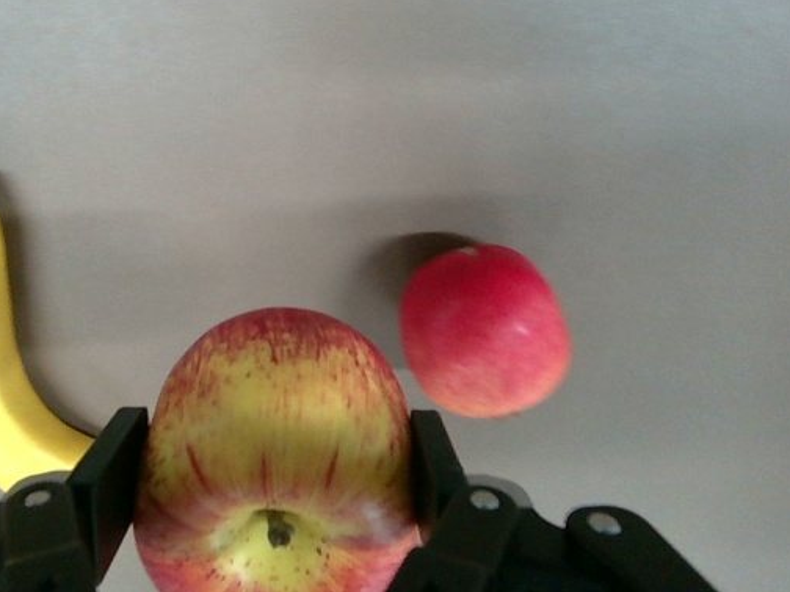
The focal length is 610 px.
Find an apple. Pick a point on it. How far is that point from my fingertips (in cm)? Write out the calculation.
Where the fingertips would meet: at (277, 453), depth ≈ 16.4 cm
Apple: at (276, 472), depth ≈ 12.0 cm
Forward = object depth - fingertip depth = 12.0 - 16.4 = -4.4 cm
Right of the fingertips ≈ 0.3 cm
Down from the fingertips ≈ -1.3 cm
Straight-line distance = sqrt(forward^2 + right^2 + down^2) = sqrt((-4.4)^2 + 0.3^2 + (-1.3)^2) = 4.6 cm
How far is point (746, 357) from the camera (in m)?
0.340
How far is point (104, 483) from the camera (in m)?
0.124
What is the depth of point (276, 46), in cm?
27.5
